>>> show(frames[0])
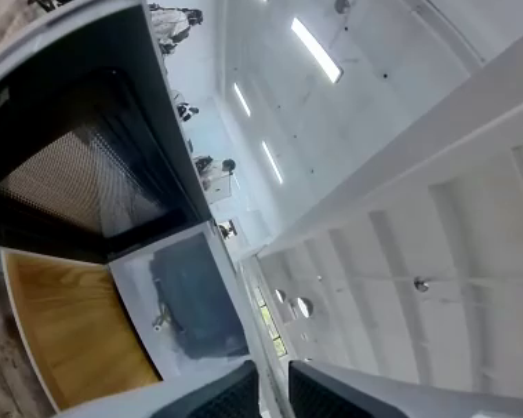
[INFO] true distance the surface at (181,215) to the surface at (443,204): 2.91 m
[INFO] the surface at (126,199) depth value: 0.24 m
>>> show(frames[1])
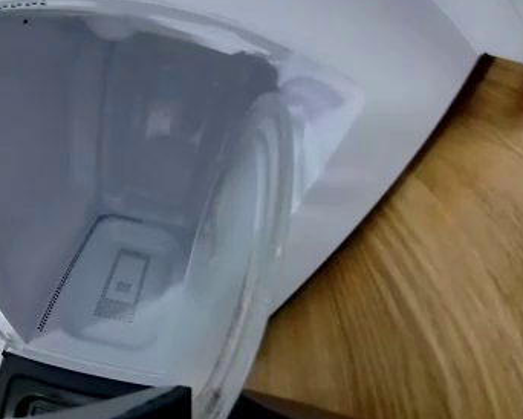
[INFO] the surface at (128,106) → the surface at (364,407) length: 0.36 m
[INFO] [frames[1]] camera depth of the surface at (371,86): 0.07 m
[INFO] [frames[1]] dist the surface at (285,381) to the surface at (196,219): 0.32 m
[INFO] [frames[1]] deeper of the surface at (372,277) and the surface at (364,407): the surface at (372,277)
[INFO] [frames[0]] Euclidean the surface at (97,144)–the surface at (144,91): 0.06 m
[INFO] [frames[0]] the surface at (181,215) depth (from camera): 0.35 m
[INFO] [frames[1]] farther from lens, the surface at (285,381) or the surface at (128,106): the surface at (128,106)
